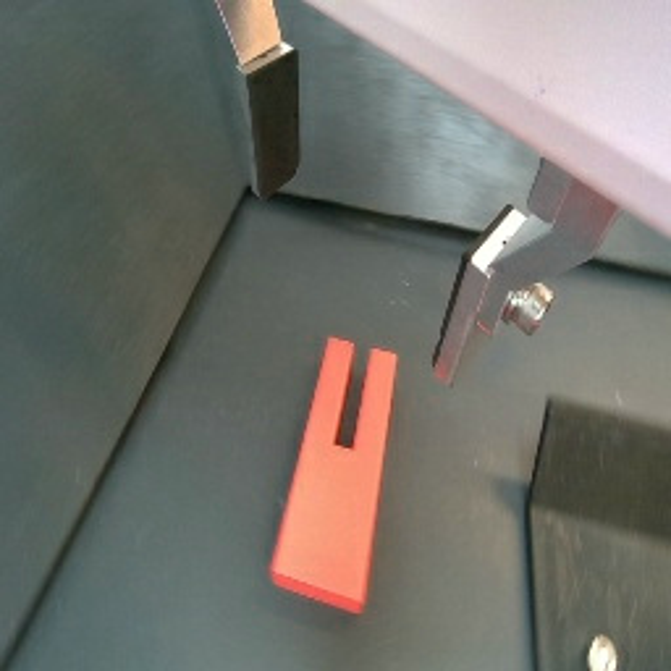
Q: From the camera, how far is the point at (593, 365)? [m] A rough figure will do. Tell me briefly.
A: The distance from the camera to the point at (593, 365) is 0.25m.
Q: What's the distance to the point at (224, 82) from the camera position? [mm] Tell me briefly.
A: Relative to the camera, the point at (224, 82) sits at a depth of 316mm.
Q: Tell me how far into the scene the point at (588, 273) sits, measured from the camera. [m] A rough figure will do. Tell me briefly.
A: The point at (588, 273) appears at a camera distance of 0.28m.
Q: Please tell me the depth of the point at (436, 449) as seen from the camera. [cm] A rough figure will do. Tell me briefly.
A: The point at (436, 449) appears at a camera distance of 22cm.
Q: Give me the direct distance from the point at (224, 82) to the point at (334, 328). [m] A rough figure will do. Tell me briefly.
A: Going straight from the point at (224, 82) to the point at (334, 328) covers 0.18m.
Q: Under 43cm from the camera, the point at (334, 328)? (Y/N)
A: Y
